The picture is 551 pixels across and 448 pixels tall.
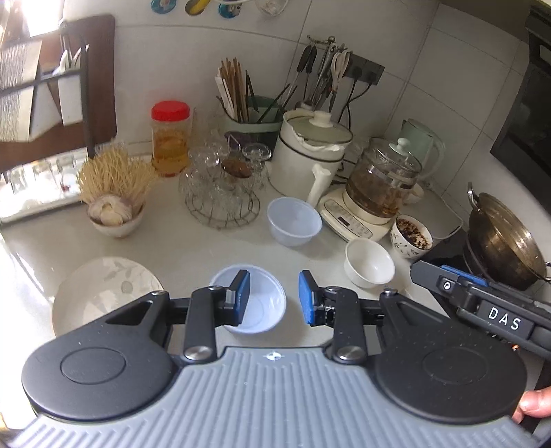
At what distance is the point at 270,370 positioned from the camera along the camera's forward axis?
0.05 meters

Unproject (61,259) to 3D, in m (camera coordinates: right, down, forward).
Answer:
(-0.395, 0.080, 0.352)

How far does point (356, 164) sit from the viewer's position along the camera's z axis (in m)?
0.59

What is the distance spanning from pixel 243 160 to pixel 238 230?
144mm

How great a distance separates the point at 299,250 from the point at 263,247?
76mm

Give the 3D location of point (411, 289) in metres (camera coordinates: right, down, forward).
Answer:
(0.320, 0.173, 0.530)

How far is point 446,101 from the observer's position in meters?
0.82

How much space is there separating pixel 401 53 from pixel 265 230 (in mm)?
905

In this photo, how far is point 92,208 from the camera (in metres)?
0.35

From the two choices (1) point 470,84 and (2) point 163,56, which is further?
(1) point 470,84

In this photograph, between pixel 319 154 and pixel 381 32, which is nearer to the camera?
pixel 319 154

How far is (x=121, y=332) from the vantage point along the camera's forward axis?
2.40 inches

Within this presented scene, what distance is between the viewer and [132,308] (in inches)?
3.13

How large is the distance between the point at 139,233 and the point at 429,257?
71.6 cm

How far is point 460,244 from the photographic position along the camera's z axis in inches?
28.30

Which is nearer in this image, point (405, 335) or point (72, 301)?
point (405, 335)

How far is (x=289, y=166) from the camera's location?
0.60 metres

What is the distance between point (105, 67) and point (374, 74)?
87.2 centimetres

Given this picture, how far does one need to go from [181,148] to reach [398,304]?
599 mm

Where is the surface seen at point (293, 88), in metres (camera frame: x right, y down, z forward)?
(0.054, -0.362, 0.666)

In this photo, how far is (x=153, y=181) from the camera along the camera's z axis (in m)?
0.44

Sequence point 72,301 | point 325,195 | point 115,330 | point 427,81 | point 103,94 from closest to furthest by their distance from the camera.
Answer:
1. point 115,330
2. point 72,301
3. point 103,94
4. point 325,195
5. point 427,81

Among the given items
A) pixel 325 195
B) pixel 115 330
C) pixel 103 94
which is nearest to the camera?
pixel 115 330
